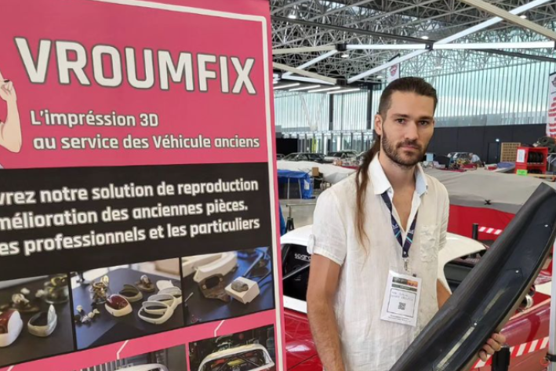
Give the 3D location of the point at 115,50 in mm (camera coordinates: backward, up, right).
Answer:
(-1131, 345, -414)

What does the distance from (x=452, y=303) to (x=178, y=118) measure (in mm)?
998

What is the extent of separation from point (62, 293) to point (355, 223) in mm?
935

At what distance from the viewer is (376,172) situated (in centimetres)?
161

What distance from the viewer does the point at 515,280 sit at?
123 cm

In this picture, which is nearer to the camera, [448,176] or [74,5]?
[74,5]

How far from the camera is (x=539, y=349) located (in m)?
2.93

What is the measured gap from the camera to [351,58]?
3221cm

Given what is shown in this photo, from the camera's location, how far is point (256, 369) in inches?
54.2

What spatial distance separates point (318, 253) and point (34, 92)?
986mm

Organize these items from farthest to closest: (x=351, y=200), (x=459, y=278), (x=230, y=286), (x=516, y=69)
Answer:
(x=516, y=69)
(x=459, y=278)
(x=351, y=200)
(x=230, y=286)

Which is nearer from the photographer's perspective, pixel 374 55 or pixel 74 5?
pixel 74 5

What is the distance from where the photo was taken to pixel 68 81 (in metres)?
1.08

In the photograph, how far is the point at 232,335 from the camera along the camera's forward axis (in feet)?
4.34

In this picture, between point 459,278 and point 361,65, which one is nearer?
point 459,278

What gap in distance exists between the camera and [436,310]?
1655 mm

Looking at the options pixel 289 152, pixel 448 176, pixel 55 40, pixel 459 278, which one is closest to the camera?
pixel 55 40

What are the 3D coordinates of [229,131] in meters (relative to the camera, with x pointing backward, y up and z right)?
(-1.30, 0.16, -0.14)

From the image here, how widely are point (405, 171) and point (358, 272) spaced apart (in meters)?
0.42

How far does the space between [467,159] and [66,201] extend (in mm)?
24342

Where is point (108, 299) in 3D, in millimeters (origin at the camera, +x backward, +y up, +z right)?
(-1142, -297, -441)

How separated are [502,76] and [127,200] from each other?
34432mm

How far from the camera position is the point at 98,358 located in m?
1.13
